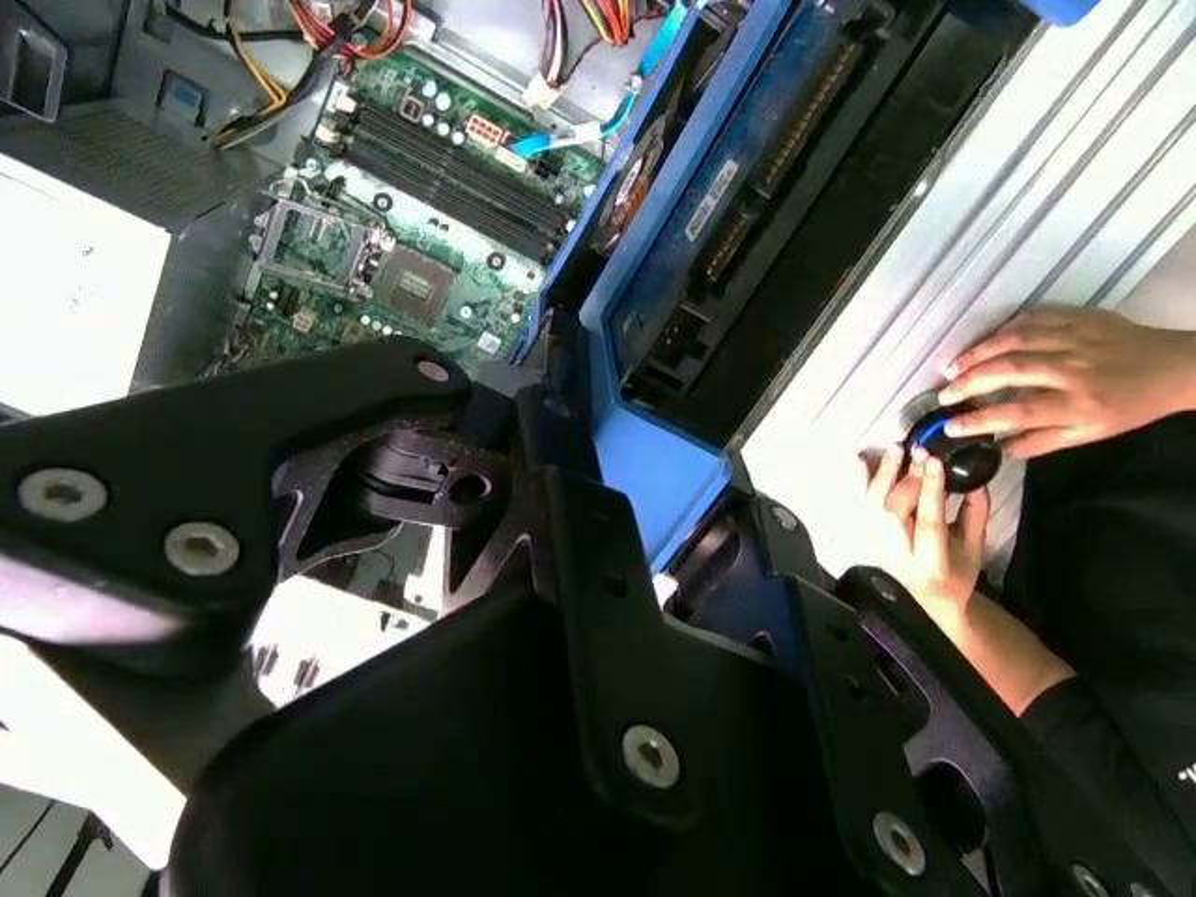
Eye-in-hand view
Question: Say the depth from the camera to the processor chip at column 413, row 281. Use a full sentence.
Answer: Measured from the camera, the processor chip at column 413, row 281 is 45.8 centimeters away.

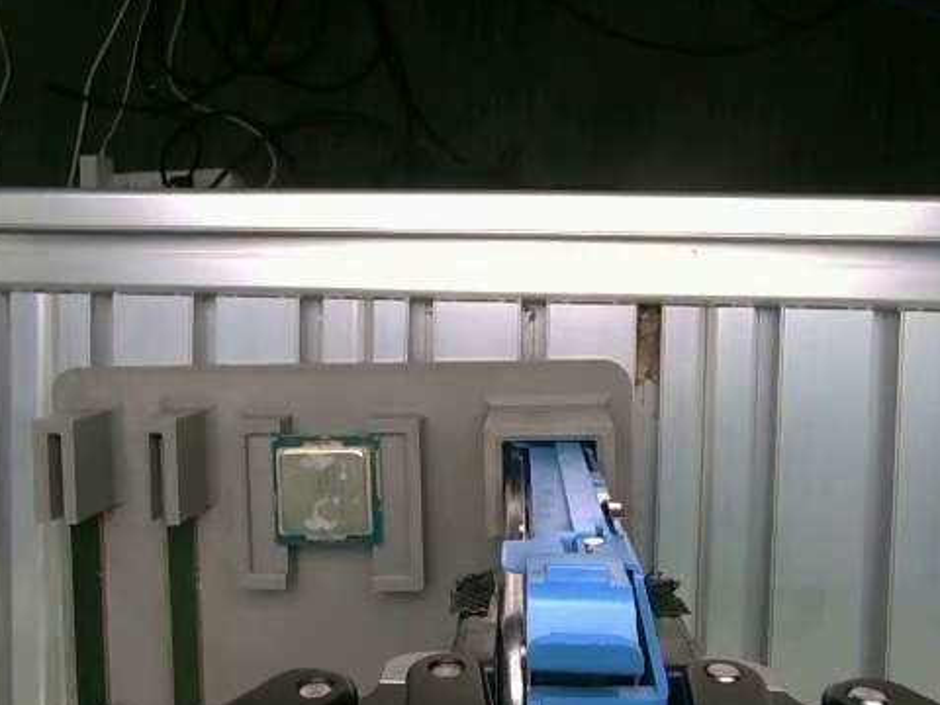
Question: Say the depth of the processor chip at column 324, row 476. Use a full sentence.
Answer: Measured from the camera, the processor chip at column 324, row 476 is 25.7 centimeters away.

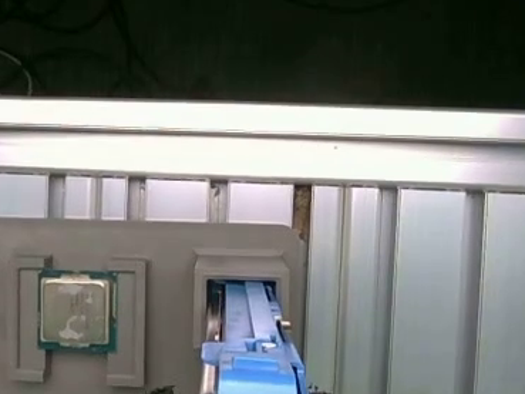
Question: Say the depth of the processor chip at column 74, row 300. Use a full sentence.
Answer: Measured from the camera, the processor chip at column 74, row 300 is 25.6 centimeters away.

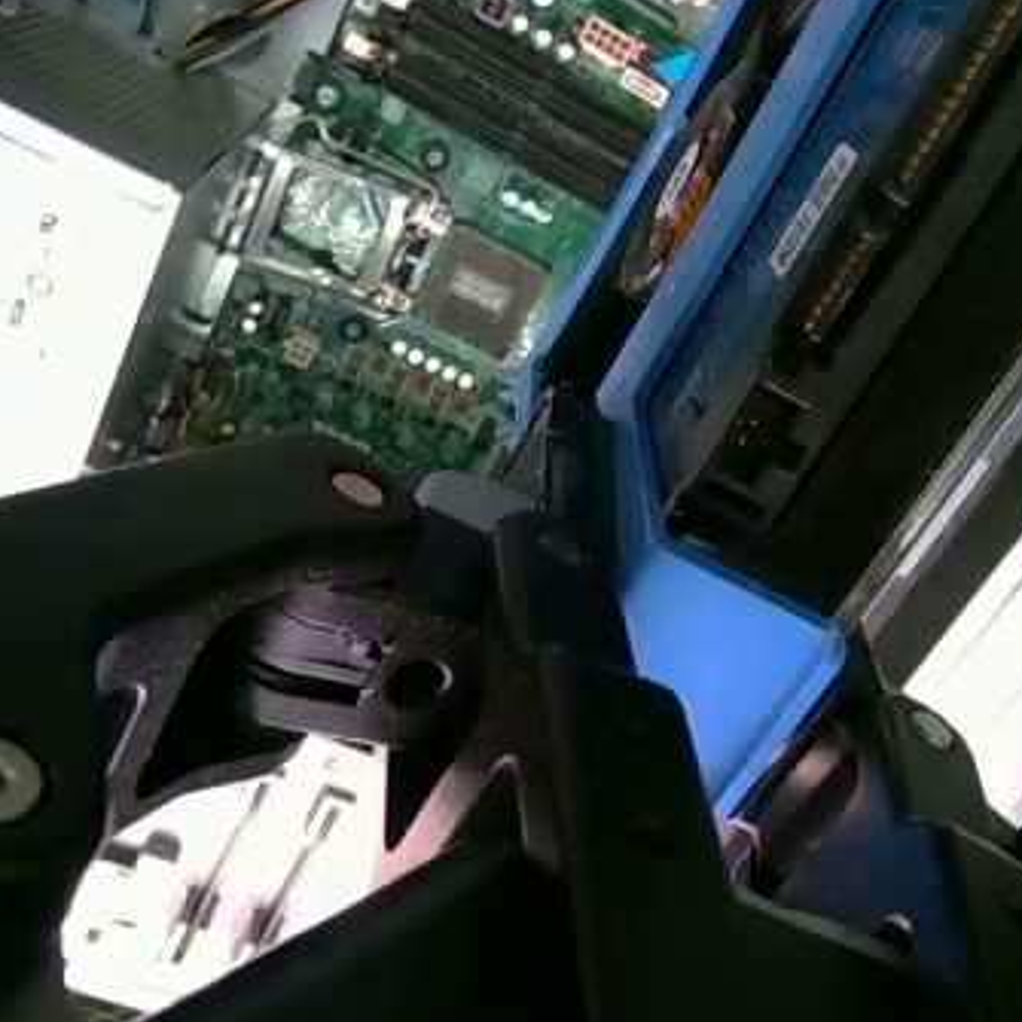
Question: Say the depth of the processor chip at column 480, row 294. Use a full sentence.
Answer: Measured from the camera, the processor chip at column 480, row 294 is 47.1 centimeters away.

